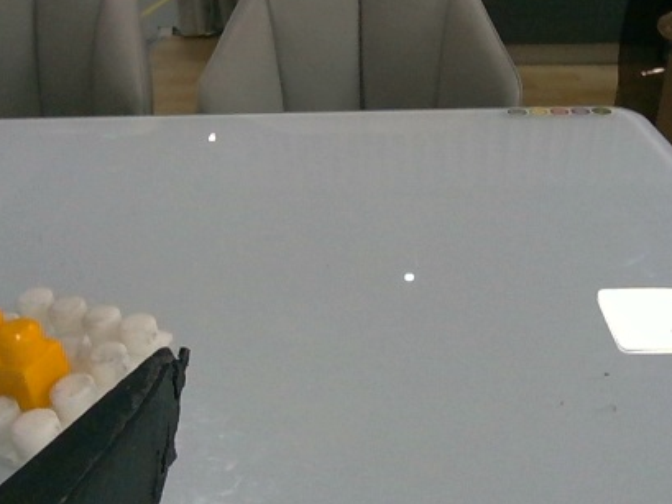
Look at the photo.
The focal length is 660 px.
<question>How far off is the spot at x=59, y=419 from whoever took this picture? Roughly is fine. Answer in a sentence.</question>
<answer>The estimated depth of the spot at x=59, y=419 from the camera is 41 centimetres.</answer>
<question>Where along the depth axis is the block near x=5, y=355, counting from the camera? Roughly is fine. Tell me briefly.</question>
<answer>The block near x=5, y=355 is at a depth of 41 centimetres.</answer>
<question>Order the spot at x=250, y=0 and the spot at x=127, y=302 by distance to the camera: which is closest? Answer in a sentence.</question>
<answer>When the spot at x=250, y=0 and the spot at x=127, y=302 are compared by distance to the camera, the closer is the spot at x=127, y=302.</answer>
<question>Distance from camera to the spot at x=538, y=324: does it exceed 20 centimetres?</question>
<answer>yes</answer>
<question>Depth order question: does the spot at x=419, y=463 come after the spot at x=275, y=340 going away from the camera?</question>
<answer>no</answer>
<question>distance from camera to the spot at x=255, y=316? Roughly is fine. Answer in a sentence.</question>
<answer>The spot at x=255, y=316 appears at a camera distance of 53 centimetres.</answer>
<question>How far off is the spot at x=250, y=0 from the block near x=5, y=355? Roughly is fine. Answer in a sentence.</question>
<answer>The block near x=5, y=355 and the spot at x=250, y=0 are 72 centimetres apart.</answer>
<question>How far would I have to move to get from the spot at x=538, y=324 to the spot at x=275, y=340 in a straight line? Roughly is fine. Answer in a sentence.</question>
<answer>The actual distance between the spot at x=538, y=324 and the spot at x=275, y=340 is close to 20 centimetres.</answer>
